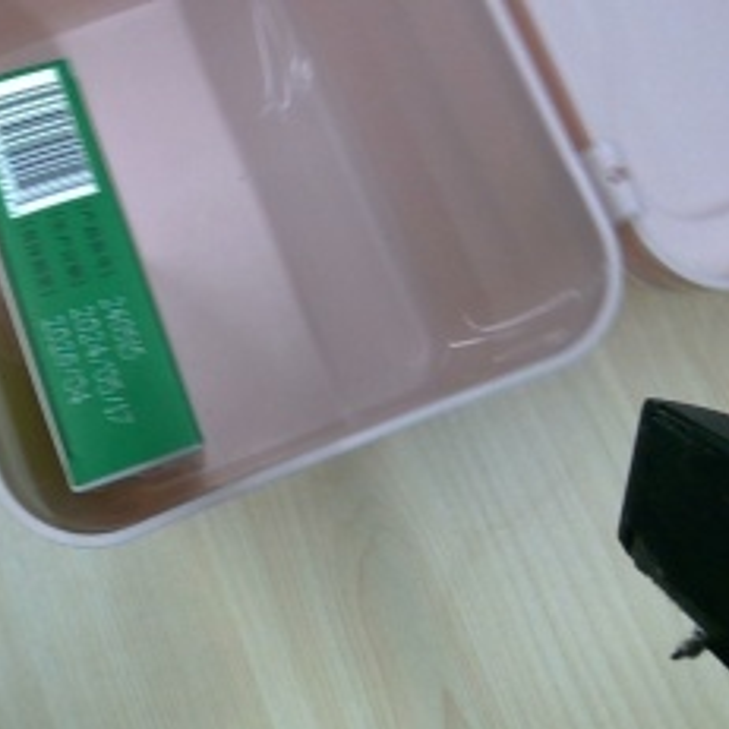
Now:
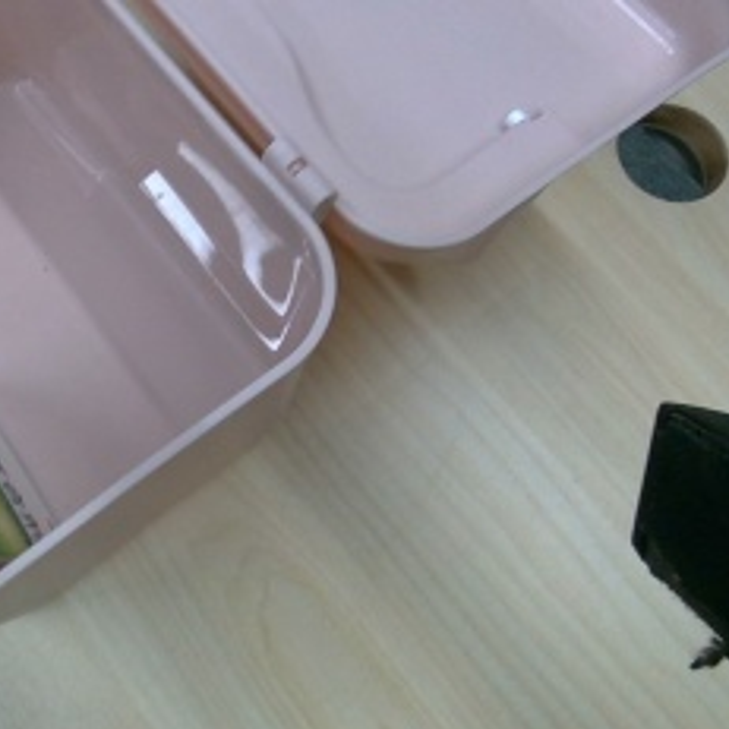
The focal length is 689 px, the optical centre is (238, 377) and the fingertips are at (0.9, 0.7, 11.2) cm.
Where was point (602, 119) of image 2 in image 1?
out of view
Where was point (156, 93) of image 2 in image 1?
[471, 53]
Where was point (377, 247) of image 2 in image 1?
[648, 270]
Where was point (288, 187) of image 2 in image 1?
[599, 192]
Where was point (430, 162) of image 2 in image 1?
[705, 195]
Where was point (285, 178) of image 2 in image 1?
[599, 182]
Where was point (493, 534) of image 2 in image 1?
[595, 549]
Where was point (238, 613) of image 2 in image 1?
[341, 553]
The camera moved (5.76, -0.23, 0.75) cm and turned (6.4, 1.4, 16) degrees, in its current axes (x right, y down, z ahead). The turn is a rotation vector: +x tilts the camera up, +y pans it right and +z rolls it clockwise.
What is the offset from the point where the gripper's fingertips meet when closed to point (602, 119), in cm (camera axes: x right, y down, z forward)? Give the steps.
Match in image 1: out of view, so can't triangulate
Depth ≈ 20.2 cm
Right of the camera = (x - centre x) · depth / focal length = (602 - 238) · 20.2 / 689 = 10.7 cm
Down from the camera = (y - centre y) · depth / focal length = (119 - 377) · 20.2 / 689 = -7.6 cm
Offset = (right, down, depth) - fingertips = (10.7, -7.6, 20.2) - (0.9, 0.7, 11.2) = (9.8, -8.3, 9.0) cm
Between the fingers? no
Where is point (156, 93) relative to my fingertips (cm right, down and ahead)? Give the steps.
Match in image 1: (471, 53)
Lens distortion: small
With the camera's turn undone = (471, 53) rotated by (-6.4, -1.4, -16) degrees = (360, 98)
Parallax in x = 360 - 156 = 204 px
Pixels from centre = 360 - 238 = 122 px
Depth = (focal length · move right - pixels from centre · move ahead) / parallax = (689 · 5.76 - 122 · 0.75) / 204 = (3968.64 - 91.5) / 204 = 3877.14 / 204 = 19.0 cm
Right of the camera = (x - centre x) · depth / focal length = (156 - 238) · 19.0 / 689 = -2.3 cm
Down from the camera = (y - centre y) · depth / focal length = (93 - 377) · 19.0 / 689 = -7.8 cm
Offset = (right, down, depth) - fingertips = (-2.3, -7.8, 19.0) - (0.9, 0.7, 11.2) = (-3.2, -8.5, 7.8) cm
Between the fingers? no
